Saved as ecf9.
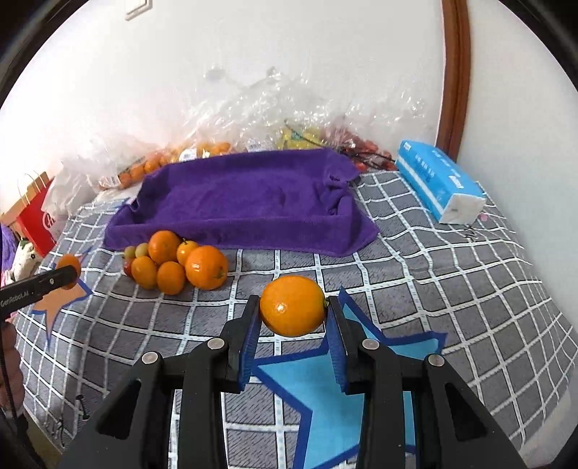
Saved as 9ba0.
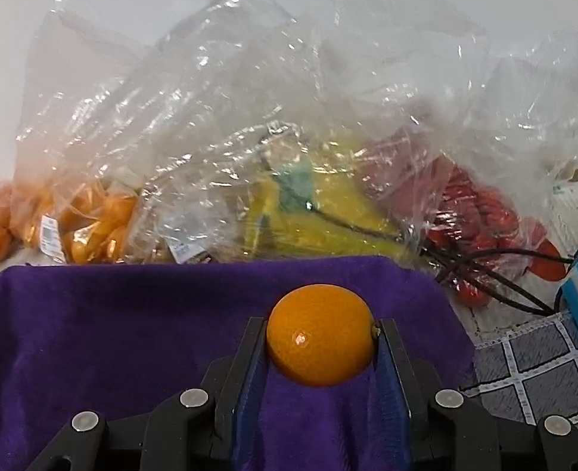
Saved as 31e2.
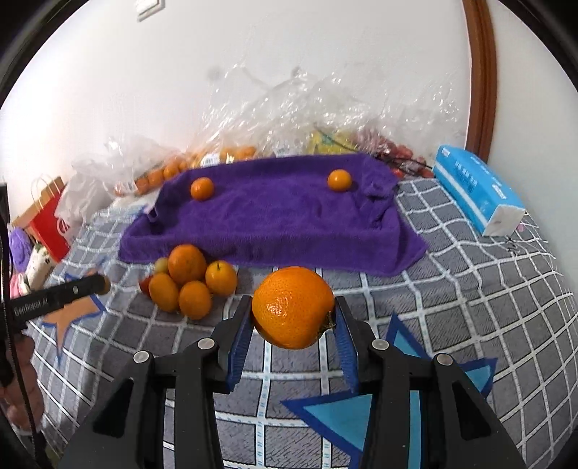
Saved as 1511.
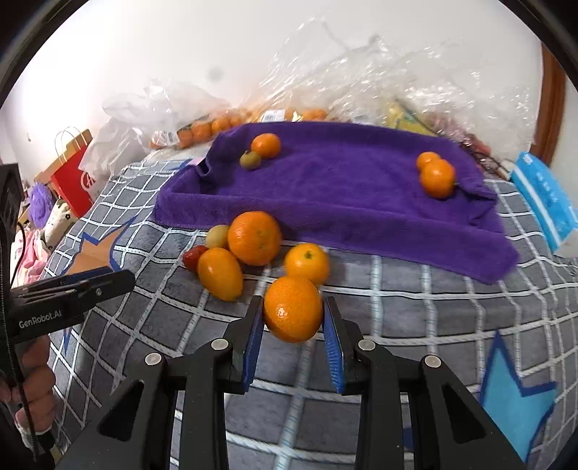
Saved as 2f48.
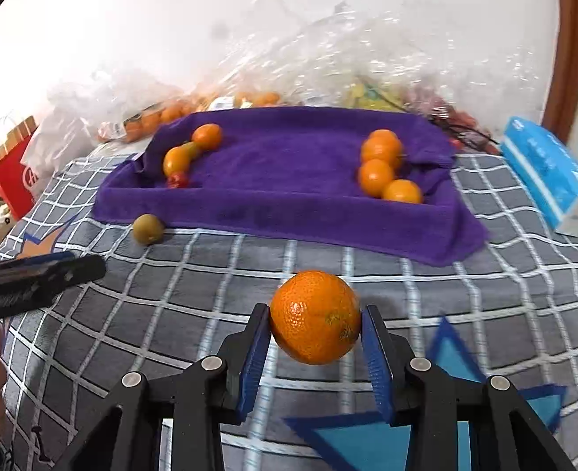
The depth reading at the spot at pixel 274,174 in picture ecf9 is 14.5 inches.
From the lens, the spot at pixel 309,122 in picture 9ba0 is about 8.7 inches away.
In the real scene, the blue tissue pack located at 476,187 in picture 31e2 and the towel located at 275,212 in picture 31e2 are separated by 10.9 inches, point to point.
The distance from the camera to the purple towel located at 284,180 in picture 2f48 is 10.5 inches.
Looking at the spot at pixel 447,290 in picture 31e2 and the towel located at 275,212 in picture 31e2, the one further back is the towel located at 275,212 in picture 31e2.
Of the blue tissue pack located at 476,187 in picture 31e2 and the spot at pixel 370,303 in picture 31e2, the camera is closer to the spot at pixel 370,303 in picture 31e2.
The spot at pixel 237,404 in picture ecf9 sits 5.0 inches from the camera.
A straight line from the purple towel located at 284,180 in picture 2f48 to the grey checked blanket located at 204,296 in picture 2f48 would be 5.5 inches long.
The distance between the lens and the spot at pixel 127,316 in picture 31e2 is 7.3 inches.
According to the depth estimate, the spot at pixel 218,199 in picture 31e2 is 13.3 inches from the camera.
